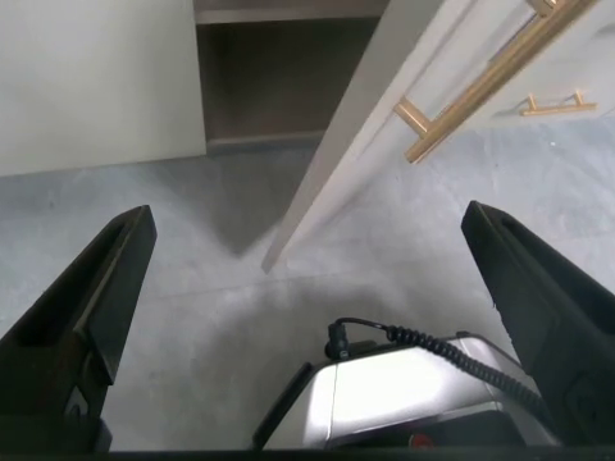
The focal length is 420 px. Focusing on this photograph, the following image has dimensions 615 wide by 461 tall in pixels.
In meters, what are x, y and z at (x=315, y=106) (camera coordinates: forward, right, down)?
(0.729, 0.013, -0.215)

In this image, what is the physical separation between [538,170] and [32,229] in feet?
3.38

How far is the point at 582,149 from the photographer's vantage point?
3.262 ft

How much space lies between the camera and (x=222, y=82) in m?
0.71

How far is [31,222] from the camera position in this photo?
0.71 meters

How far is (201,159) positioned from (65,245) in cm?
29.0

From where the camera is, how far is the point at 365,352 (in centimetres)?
54.5

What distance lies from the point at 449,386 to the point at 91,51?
574mm

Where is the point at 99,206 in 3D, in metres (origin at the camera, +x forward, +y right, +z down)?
(0.739, -0.381, -0.044)

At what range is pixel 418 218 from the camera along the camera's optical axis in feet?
2.83

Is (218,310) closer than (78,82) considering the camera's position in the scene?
No

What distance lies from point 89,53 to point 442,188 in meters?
0.70

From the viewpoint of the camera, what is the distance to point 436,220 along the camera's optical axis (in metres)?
0.87

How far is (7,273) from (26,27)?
481mm

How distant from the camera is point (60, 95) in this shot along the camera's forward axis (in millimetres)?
468

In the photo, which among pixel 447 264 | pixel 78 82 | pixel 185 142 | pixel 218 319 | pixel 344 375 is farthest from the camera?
pixel 447 264

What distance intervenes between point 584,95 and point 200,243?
0.74m

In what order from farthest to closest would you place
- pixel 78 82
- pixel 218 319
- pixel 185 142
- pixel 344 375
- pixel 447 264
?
pixel 447 264 → pixel 218 319 → pixel 185 142 → pixel 344 375 → pixel 78 82

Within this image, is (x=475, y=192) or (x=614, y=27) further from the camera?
(x=475, y=192)

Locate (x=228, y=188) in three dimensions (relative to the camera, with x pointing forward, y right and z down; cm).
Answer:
(79.7, -15.3, -8.1)

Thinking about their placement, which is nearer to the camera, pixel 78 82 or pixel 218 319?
pixel 78 82

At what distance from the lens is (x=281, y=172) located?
0.83 meters

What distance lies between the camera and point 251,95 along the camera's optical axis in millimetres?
713
